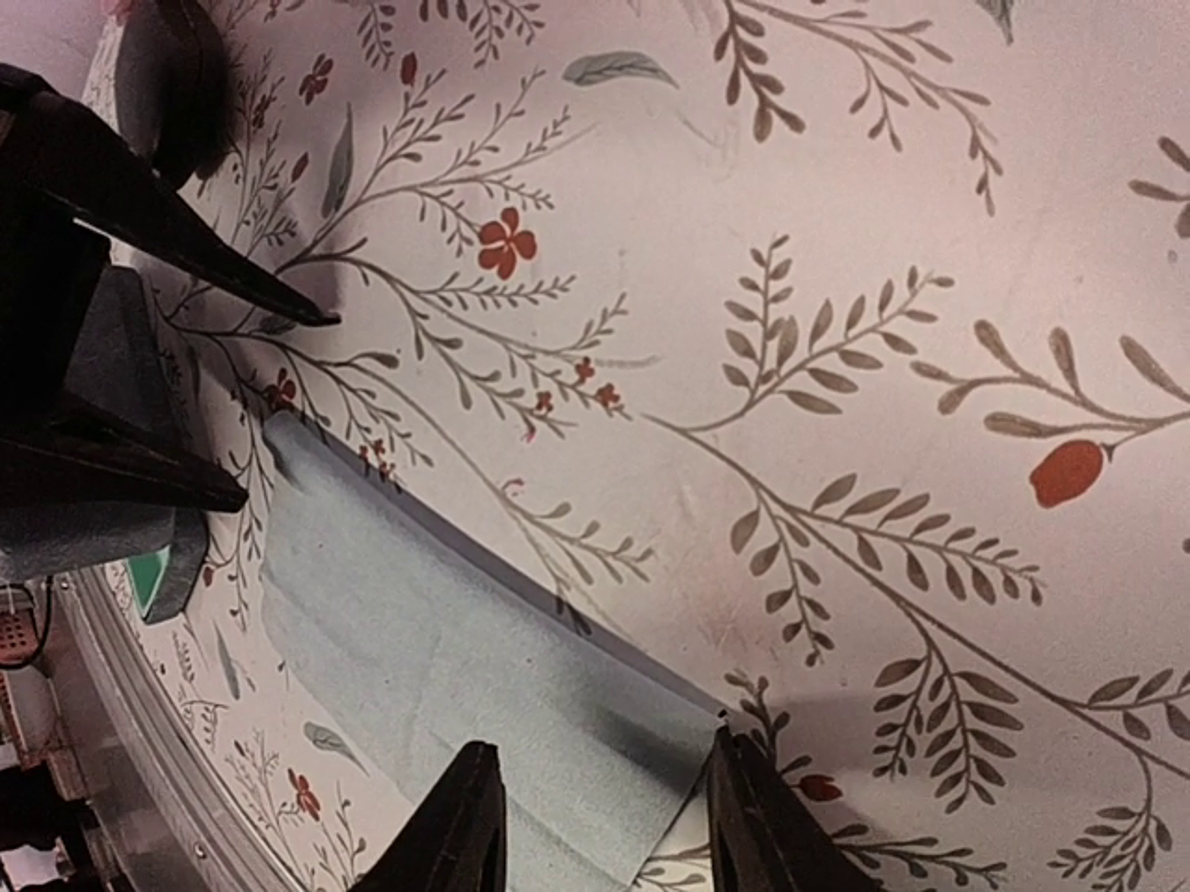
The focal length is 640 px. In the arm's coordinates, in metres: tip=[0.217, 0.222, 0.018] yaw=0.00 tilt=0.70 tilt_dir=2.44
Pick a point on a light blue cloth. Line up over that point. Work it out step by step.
Light blue cloth: pixel (419, 651)
Where the gripper would land: (642, 738)
Gap right in the picture: about -0.056 m
Gap up in the picture: about 0.006 m
Picture right, in the arm's axes = (cos(yaw), sin(yaw)) = (cos(0.00), sin(0.00)) = (1.000, 0.000)
Picture up, in the arm's axes = (-sin(yaw), cos(yaw)) = (0.000, 1.000)
Move = gap right * picture right + gap up * picture up = -0.056 * (1.000, 0.000) + 0.006 * (0.000, 1.000) = (-0.056, 0.006) m
New position = tip + move = (0.217, 0.222) + (-0.056, 0.006) = (0.161, 0.228) m
Length of the move = sqrt((-0.056)^2 + 0.006^2) = 0.056 m
Lined up to begin with (within 0.02 m)? 0.056 >= 0.02, so no
